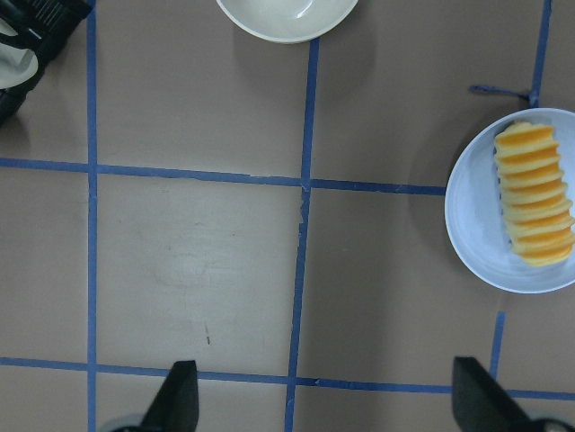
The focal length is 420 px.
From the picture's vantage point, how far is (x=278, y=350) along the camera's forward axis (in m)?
0.498

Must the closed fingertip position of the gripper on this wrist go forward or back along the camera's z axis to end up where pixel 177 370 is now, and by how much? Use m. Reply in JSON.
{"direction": "back", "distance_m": 0.023}

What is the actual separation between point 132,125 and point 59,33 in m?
0.115

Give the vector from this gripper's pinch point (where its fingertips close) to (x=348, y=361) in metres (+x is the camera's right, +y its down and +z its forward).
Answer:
(0.057, 0.115, 0.340)

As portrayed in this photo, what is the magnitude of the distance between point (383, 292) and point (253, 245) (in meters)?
0.161

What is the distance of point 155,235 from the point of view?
0.479 metres

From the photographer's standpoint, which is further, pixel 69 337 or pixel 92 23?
pixel 69 337

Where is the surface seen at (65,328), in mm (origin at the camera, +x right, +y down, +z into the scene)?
(-267, 131, 495)

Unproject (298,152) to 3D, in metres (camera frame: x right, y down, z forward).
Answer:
(0.010, -0.072, 0.464)

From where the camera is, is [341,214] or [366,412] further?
[366,412]

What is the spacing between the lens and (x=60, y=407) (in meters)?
0.509

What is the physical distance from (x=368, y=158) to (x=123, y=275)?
1.025ft

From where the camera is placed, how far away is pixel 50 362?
0.501m

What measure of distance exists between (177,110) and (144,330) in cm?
26.0

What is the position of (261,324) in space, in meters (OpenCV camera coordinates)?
(-0.033, 0.126, 0.494)

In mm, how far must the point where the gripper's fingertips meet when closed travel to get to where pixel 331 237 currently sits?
322

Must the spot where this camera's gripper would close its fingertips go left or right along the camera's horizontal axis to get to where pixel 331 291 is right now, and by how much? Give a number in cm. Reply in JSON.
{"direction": "right", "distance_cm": 3.7}

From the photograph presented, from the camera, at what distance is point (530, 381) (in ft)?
1.654

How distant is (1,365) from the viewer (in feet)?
1.645

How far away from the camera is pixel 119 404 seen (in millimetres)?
510

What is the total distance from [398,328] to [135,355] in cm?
31.6

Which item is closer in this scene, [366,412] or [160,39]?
[160,39]

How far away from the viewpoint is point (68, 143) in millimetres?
463

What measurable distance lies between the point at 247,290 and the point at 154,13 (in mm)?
319

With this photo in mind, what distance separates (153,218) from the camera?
1.560ft
